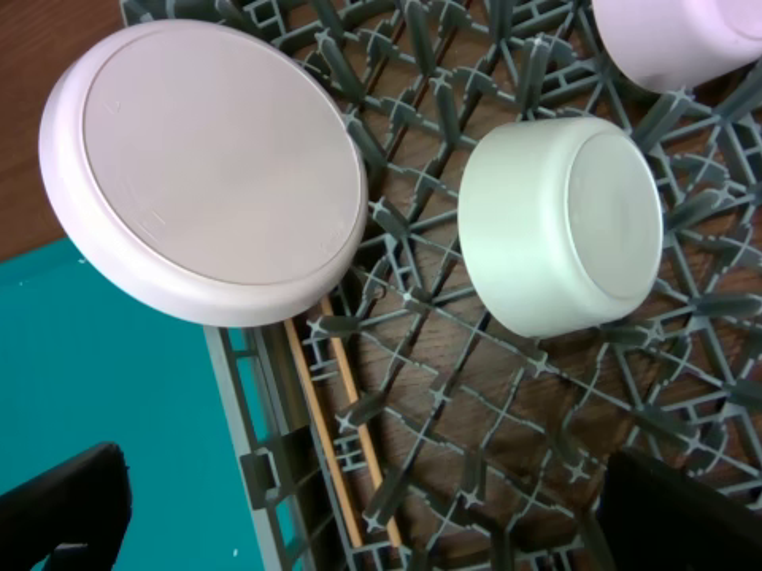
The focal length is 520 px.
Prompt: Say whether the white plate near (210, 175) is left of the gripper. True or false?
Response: true

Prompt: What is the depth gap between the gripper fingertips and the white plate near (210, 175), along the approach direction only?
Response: About 19.2 centimeters, forward only.

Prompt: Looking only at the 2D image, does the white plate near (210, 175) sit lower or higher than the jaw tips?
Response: In the 2D image, the white plate near (210, 175) appears higher than the jaw tips.

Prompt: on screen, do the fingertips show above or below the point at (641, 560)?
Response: In the shot, the fingertips are above the point at (641, 560).

